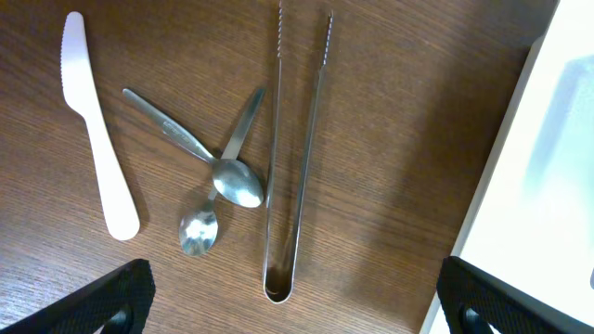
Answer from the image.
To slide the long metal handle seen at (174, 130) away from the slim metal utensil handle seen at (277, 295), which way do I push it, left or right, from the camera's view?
left
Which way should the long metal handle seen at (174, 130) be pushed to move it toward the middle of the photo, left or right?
right
